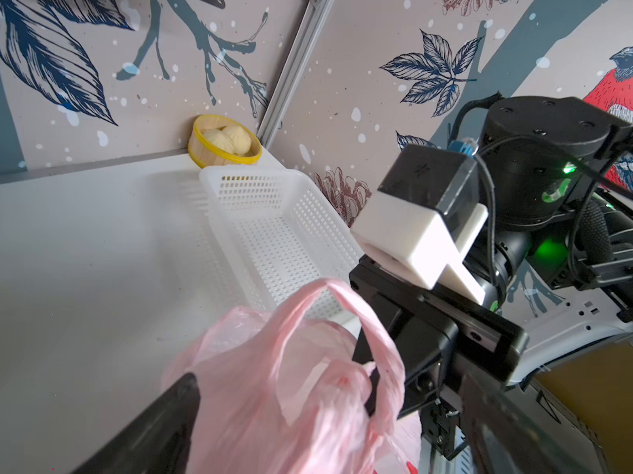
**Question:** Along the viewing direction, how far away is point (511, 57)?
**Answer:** 54.4cm, roughly.

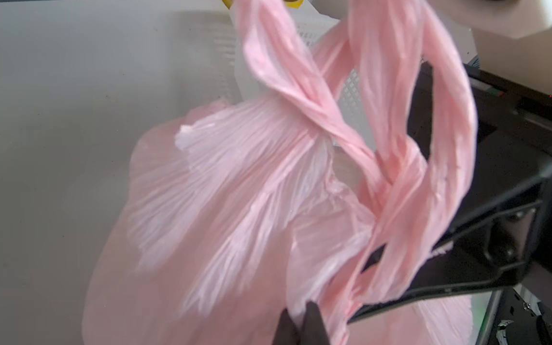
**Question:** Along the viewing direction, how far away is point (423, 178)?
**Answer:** 9.8cm, roughly.

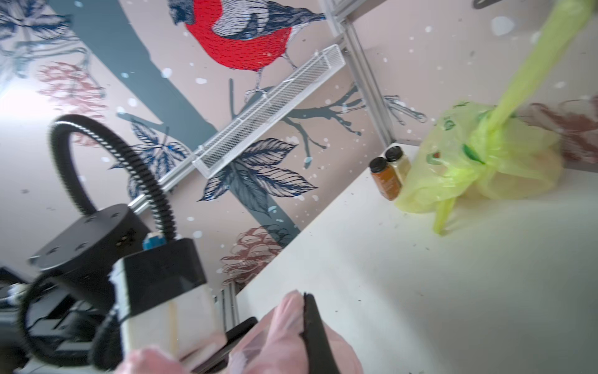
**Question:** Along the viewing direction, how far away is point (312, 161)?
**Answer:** 71.5cm, roughly.

